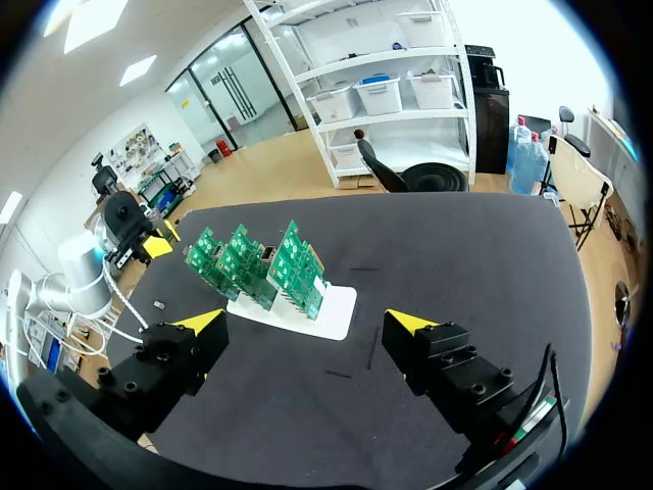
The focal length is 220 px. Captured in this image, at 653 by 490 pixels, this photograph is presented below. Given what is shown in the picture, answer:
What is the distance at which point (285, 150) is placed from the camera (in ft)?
9.353

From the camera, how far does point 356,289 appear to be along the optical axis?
30.1cm

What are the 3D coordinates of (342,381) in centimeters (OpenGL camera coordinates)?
(3.5, -17.4, -21.8)

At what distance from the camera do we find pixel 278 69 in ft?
8.196

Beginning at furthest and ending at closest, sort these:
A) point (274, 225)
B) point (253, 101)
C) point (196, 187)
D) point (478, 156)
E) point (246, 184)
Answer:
point (196, 187)
point (253, 101)
point (246, 184)
point (478, 156)
point (274, 225)

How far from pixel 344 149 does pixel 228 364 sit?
151.3cm

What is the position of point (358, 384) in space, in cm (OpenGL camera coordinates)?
(5.4, -17.3, -20.8)

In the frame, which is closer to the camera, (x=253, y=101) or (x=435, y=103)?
(x=435, y=103)

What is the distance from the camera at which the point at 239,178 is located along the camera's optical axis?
2842 mm

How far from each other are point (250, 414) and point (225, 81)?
13.576ft

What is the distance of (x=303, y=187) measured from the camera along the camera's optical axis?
1975 mm

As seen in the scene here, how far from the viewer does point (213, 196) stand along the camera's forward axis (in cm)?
278.7

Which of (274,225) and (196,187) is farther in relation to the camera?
(196,187)

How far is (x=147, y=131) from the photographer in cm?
287.9

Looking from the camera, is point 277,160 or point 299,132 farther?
point 299,132

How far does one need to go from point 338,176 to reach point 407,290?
1574mm

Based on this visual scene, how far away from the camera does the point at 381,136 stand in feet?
5.522

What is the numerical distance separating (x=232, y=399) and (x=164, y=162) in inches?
178.79

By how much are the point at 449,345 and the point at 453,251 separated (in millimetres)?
262

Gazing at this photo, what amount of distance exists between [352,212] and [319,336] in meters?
0.241

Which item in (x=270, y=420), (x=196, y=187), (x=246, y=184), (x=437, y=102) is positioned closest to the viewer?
(x=270, y=420)

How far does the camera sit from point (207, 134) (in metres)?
3.789

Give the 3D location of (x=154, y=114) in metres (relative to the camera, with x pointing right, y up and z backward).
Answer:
(-3.218, 2.507, -2.935)
